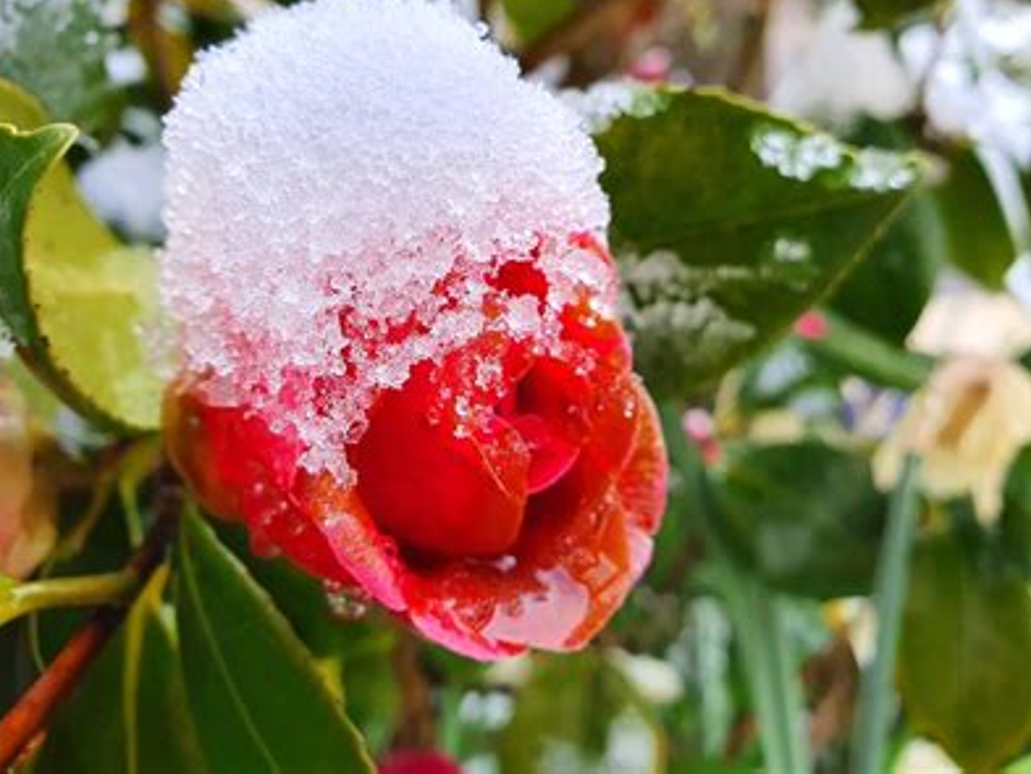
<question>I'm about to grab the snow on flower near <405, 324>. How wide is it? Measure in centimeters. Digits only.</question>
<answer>4.5</answer>
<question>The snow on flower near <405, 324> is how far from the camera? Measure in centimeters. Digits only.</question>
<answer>23.1</answer>
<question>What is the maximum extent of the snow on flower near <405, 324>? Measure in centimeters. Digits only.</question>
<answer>6.6</answer>
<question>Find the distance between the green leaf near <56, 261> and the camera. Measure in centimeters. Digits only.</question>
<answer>27.6</answer>
